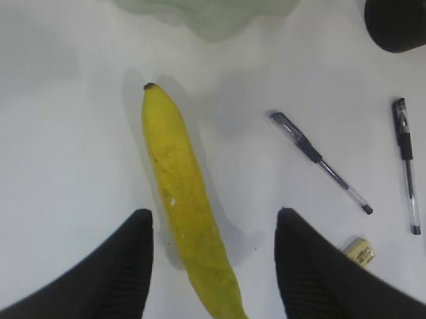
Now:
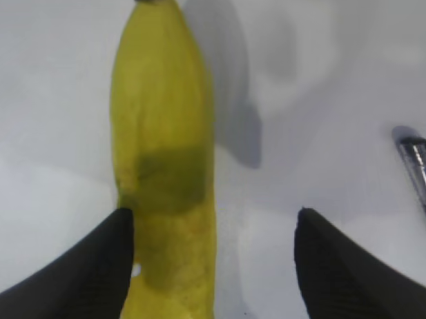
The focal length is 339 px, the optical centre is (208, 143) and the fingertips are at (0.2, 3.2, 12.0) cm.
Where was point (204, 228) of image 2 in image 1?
[197, 172]
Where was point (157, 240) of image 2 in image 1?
[179, 182]
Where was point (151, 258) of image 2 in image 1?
[178, 192]
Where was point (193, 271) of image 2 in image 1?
[198, 193]
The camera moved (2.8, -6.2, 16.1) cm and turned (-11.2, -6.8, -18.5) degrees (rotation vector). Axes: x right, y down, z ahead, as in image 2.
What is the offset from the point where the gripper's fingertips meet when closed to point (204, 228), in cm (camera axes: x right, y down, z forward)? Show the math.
Same point in image 1: (197, 172)
Lens distortion: small
Corrected for the turn = (197, 172) rotated by (11.2, 6.8, 18.5) degrees = (239, 108)
Disparity in y = 108 − 228 = -120 px
Pixels from centre = 108 − 143 = -35 px
Depth = (focal length × move down − pixels from centre × move ahead) ÷ disparity = (339 × (-6.2) − (-35) × 16.1) ÷ (-120) = (-2101.8 − (-563.5)) ÷ (-120) = -1538.3 ÷ (-120) = 12.8 cm
Right of the camera = (x − centre x) × depth ÷ focal length = (204 − 208) × 12.8 ÷ 339 = -0.2 cm
Down from the camera = (y − centre y) × depth ÷ focal length = (228 − 143) × 12.8 ÷ 339 = 3.2 cm
Offset = (right, down, depth) − fingertips = (-0.2, 3.2, 12.8) − (0.2, 3.2, 12.0) = (-0.4, 0.0, 0.8) cm
Would closing now pinch that exact spot? maybe
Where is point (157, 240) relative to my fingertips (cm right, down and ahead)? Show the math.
Same point in image 1: (179, 182)
Lens distortion: small
Corrected for the turn = (179, 182) rotated by (11.2, 6.8, 18.5) degrees = (219, 112)
Disparity in y = 112 − 240 = -128 px
Pixels from centre = 112 − 143 = -31 px
Depth = (focal length × move down − pixels from centre × move ahead) ÷ disparity = (339 × (-6.2) − (-31) × 16.1) ÷ (-128) = (-2101.8 − (-499.1)) ÷ (-128) = -1602.7 ÷ (-128) = 12.5 cm
Right of the camera = (x − centre x) × depth ÷ focal length = (157 − 208) × 12.5 ÷ 339 = -1.9 cm
Down from the camera = (y − centre y) × depth ÷ focal length = (240 − 143) × 12.5 ÷ 339 = 3.6 cm
Offset = (right, down, depth) − fingertips = (-1.9, 3.6, 12.5) − (0.2, 3.2, 12.0) = (-2.1, 0.4, 0.5) cm
Would closing now pinch that exact spot? maybe
